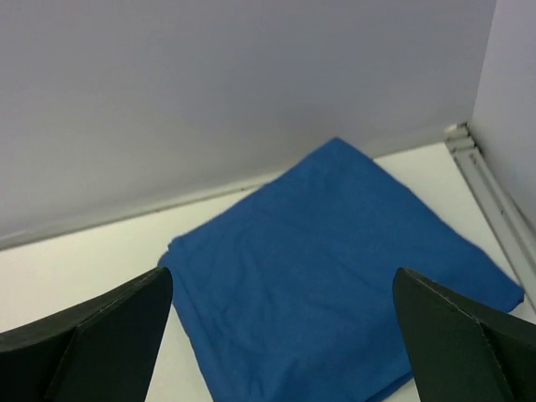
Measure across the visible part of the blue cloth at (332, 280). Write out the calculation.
Physical size: about 36.8 cm
Endpoints: (203, 372), (431, 212)
Apparent size = sqrt((431 - 203)^2 + (372 - 212)^2) = 279 px
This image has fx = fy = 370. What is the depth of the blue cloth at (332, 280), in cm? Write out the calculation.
Distance from the camera = focal length * physical size / apparent size = 370 * 36.8 / 279 = 48.8 cm
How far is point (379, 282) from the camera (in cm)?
46.9
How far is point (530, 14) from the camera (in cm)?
45.5
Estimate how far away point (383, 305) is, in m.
0.448
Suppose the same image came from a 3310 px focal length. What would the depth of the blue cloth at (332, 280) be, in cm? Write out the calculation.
Distance from the camera = focal length * physical size / apparent size = 3310 * 36.8 / 279 = 436.6 cm
